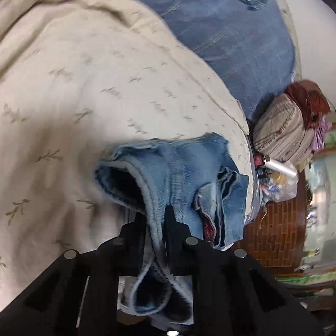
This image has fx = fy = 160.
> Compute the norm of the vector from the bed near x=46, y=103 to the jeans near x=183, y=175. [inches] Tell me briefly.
Straight-line distance, the bed near x=46, y=103 to the jeans near x=183, y=175: 5.9 in.
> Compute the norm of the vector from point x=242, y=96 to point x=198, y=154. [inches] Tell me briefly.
Straight-line distance, point x=242, y=96 to point x=198, y=154: 18.8 in.
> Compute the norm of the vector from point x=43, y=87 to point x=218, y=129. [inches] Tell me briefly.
Straight-line distance, point x=43, y=87 to point x=218, y=129: 13.7 in.
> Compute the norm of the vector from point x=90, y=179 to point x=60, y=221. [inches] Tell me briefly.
Straight-line distance, point x=90, y=179 to point x=60, y=221: 1.7 in.
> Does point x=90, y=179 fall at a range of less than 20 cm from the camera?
yes
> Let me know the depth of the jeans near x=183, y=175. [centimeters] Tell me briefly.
Seen from the camera, the jeans near x=183, y=175 lies at a depth of 16.5 cm.
